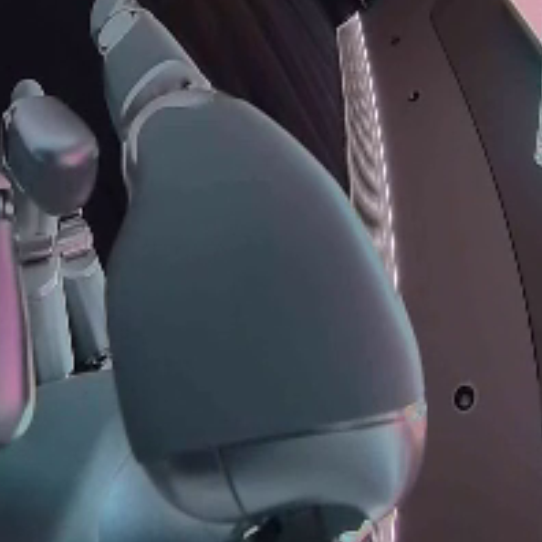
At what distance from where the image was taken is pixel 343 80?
8.296ft

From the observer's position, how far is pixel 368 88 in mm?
2330

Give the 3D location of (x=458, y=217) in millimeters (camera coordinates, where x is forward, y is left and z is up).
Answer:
(1615, -846, 144)

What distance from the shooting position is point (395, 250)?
1.720m

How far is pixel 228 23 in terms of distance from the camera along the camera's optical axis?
1368 mm

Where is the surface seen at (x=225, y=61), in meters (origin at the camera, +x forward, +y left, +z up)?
(1.278, 0.145, 0.620)

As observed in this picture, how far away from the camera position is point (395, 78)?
2223mm

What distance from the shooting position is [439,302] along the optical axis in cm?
151.2

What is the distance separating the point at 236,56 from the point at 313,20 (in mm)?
1367

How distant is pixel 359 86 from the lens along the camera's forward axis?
7.850 feet

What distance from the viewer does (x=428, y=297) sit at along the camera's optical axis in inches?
60.89

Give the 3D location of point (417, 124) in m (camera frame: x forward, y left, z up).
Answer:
(1.961, -0.836, 0.584)

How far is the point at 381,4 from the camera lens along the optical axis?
2.659 metres
